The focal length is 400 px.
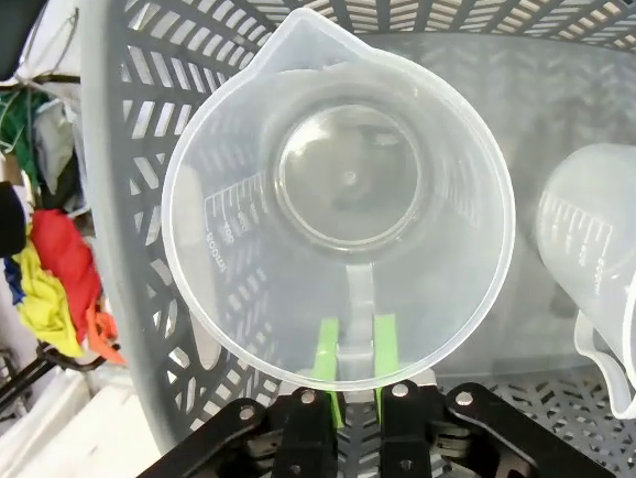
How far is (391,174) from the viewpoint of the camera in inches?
7.34

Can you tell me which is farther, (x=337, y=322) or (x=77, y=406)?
(x=77, y=406)

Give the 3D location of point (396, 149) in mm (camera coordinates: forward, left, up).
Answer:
(182, -37, 42)

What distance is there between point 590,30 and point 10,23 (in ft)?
4.000

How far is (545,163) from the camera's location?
19.0 cm

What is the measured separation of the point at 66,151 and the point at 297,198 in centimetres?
119.5

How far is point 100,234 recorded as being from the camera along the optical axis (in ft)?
0.347

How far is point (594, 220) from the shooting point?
0.127m

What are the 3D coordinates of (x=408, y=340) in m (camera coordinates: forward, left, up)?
(0.123, -0.029, -0.033)

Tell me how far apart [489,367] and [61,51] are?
163.3 centimetres

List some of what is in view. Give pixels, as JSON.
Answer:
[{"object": "clear jug", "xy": [338, 185]}]

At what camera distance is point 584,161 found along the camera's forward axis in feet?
0.522

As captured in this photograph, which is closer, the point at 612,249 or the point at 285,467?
the point at 285,467

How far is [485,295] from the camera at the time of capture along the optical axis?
0.104 metres

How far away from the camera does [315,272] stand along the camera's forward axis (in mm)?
176

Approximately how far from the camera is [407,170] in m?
0.184

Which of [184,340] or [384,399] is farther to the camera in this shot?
[184,340]

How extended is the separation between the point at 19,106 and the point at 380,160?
1419 millimetres
